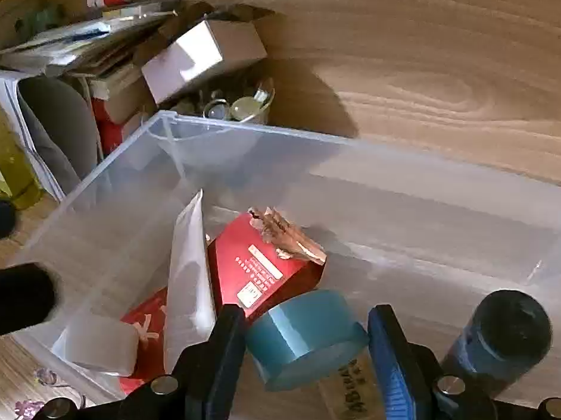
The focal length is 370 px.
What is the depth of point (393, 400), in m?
0.084
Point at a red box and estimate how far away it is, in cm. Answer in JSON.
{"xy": [263, 271], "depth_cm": 18.8}
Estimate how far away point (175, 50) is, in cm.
23.2
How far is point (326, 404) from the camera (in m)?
0.154
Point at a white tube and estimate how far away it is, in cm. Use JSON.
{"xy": [192, 271], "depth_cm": 19.4}
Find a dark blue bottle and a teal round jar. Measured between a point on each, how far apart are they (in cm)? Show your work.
Dark blue bottle: pixel (501, 342), depth ≈ 8.5 cm
Teal round jar: pixel (305, 342), depth ≈ 10.2 cm
Offset across the image ≈ 5.3 cm
Depth offset = 10.2 - 8.5 = 1.7 cm
Total distance = √(offset across the image² + depth offset²) = √(5.3² + 1.7²) = 5.6 cm
